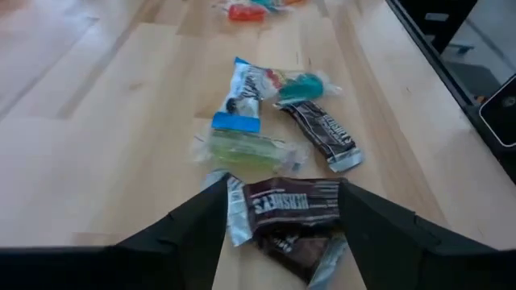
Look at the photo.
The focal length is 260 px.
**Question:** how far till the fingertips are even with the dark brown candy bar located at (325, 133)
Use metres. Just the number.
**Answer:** 0.080

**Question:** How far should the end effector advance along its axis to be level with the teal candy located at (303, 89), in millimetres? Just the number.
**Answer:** 125

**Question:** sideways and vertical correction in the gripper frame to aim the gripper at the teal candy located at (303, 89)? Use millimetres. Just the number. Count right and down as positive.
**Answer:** [+25, -27]

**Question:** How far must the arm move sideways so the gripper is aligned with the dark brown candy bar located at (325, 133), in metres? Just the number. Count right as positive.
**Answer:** +0.035

